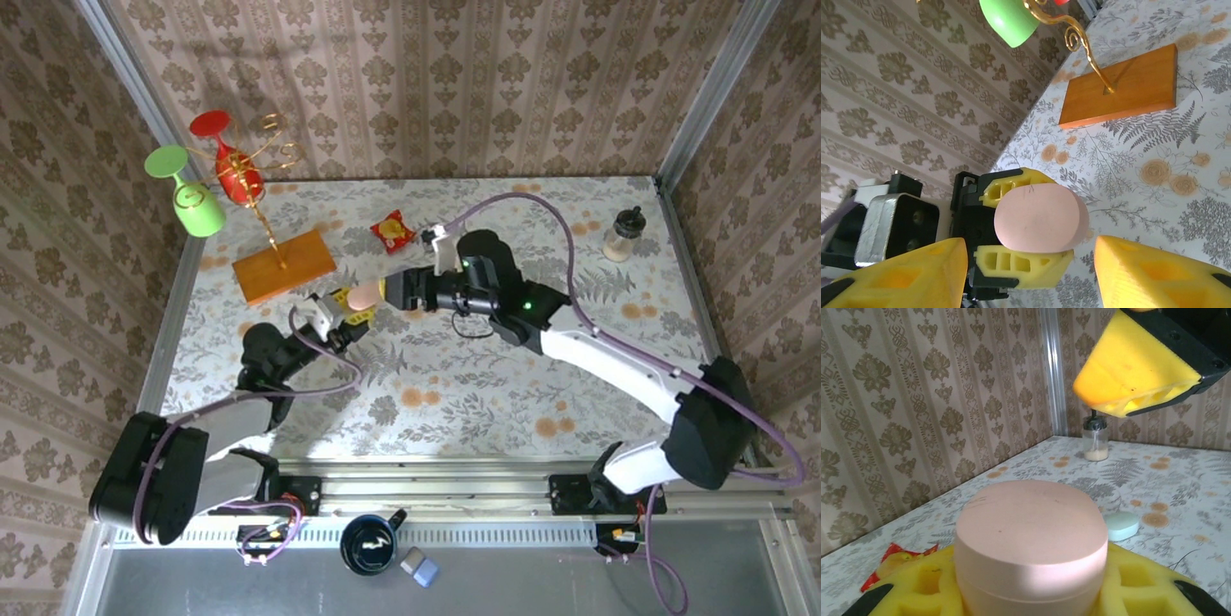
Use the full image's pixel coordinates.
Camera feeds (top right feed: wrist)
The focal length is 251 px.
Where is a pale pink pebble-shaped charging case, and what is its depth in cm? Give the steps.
Pixel: (1040, 219)
Opposite edges: (994, 218), (1089, 218)
Apparent span = 1089 - 994 = 95 px
True span ≈ 6.0 cm
Distance from the camera = focal length · true span / apparent span = 251 · 6.0 / 95 = 15.9 cm
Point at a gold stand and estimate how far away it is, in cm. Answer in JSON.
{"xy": [1122, 86], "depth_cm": 44.2}
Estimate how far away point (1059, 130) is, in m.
0.529
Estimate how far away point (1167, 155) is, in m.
0.350
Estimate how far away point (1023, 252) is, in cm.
15.7
